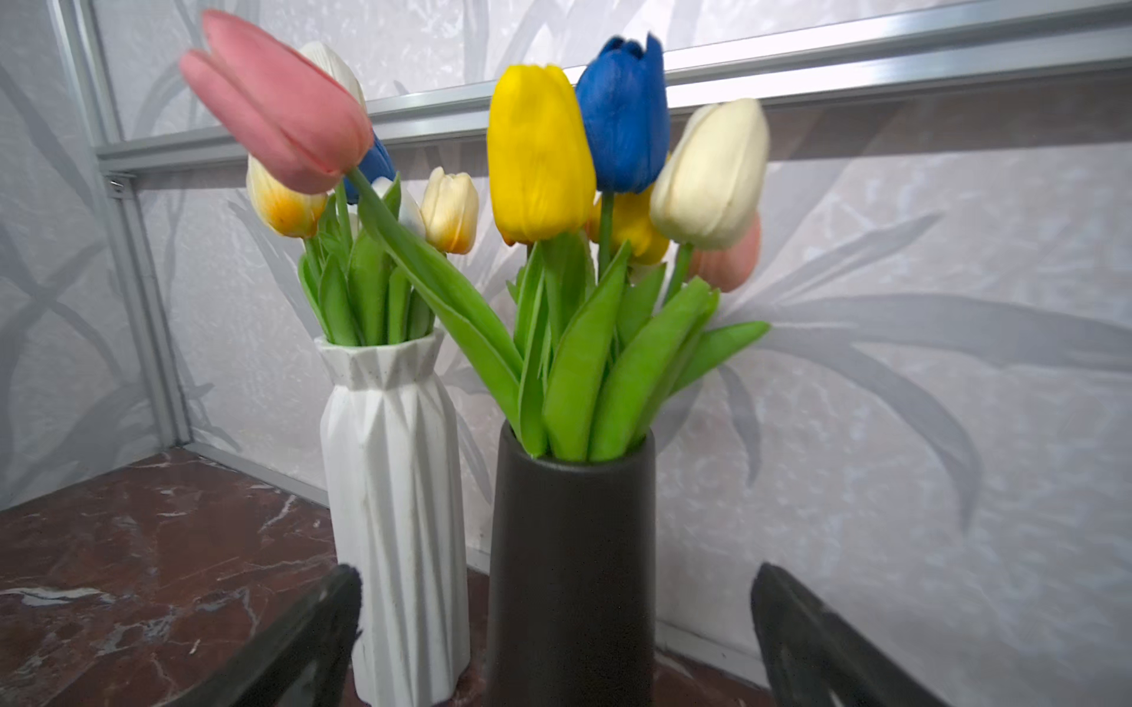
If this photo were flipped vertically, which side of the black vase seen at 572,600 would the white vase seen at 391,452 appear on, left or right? left
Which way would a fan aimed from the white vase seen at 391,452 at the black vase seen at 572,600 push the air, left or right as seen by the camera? right
